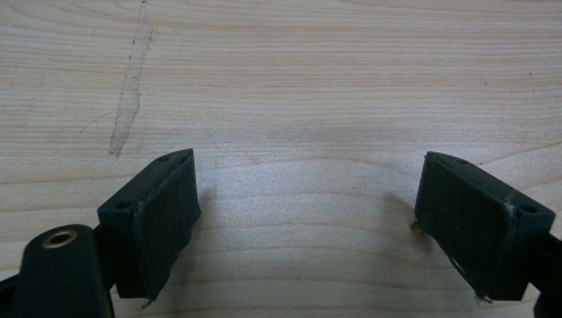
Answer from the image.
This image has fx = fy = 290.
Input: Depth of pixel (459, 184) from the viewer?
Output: Around 8.4 cm.
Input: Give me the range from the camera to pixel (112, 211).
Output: Around 6.5 cm.
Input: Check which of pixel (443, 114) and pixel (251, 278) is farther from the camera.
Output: Pixel (443, 114).
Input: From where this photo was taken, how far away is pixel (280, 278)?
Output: Around 12.4 cm.
